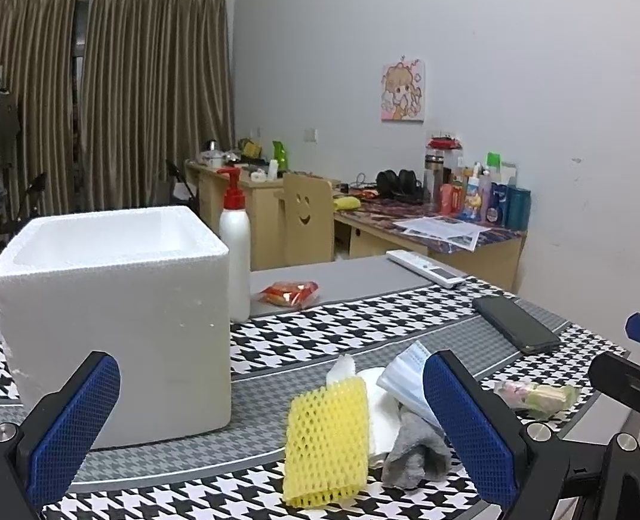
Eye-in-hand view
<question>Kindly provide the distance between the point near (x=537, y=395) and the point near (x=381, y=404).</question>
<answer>15.8 centimetres</answer>
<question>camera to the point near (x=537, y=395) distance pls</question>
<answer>29.7 centimetres</answer>
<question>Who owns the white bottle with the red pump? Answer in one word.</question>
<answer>Unknown</answer>
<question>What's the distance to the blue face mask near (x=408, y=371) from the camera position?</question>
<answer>27.4 centimetres</answer>
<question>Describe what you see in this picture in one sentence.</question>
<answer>A white foam box, a pump bottle, a yellow piece of netting, a face mask, a grey cloth and other small items sit on a table with a black-and-white patterned cover, with desks and curtains in the background.</answer>
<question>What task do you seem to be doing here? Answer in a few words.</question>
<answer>Possibly tidying items on a table.</answer>
